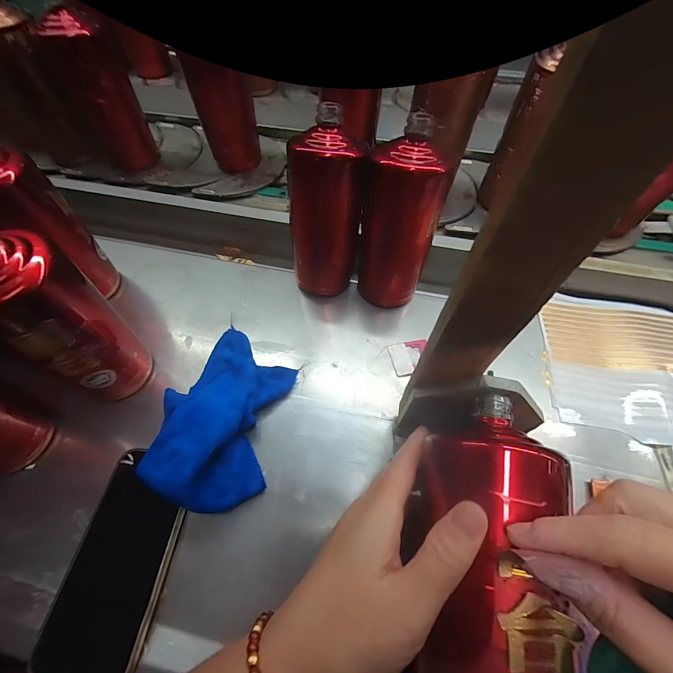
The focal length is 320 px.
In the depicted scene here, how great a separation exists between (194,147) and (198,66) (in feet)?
0.532

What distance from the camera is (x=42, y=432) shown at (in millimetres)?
311

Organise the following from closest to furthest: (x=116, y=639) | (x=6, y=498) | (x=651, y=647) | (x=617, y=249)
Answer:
(x=651, y=647) < (x=116, y=639) < (x=6, y=498) < (x=617, y=249)

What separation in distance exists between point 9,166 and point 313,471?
15.50 inches

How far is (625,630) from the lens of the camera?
12.5 centimetres

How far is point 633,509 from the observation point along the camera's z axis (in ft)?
0.471

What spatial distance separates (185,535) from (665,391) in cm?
51.6

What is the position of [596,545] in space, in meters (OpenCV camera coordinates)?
(0.105, 0.085, 0.132)

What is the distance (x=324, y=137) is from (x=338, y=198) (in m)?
0.056

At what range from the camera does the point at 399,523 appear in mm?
184

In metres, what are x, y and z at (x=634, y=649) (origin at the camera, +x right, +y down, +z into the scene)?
(0.112, 0.118, 0.123)

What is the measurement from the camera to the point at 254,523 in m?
0.288

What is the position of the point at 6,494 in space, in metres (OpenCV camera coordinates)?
(-0.314, 0.150, 0.302)

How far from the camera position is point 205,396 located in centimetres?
31.0

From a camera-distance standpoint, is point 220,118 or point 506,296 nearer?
point 506,296

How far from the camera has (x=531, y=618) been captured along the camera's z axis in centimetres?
15.2

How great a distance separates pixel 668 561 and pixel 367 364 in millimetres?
275

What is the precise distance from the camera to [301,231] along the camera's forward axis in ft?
1.193

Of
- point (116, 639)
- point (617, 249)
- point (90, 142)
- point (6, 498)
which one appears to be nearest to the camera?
point (116, 639)

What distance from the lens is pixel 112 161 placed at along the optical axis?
49.6 centimetres

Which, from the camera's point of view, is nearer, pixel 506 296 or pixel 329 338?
pixel 506 296

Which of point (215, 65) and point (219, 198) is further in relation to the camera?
point (219, 198)

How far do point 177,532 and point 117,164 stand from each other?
525 millimetres
